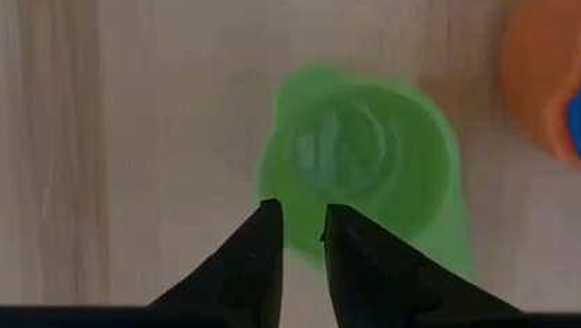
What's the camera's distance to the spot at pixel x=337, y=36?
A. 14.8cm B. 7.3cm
A

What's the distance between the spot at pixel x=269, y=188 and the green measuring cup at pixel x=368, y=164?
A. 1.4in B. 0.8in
A

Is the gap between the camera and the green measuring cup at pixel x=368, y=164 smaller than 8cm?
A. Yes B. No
B

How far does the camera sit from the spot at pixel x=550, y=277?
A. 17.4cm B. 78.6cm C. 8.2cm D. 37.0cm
A

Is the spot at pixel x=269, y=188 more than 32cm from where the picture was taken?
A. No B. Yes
A

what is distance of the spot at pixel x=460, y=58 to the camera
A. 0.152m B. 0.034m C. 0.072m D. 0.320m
A

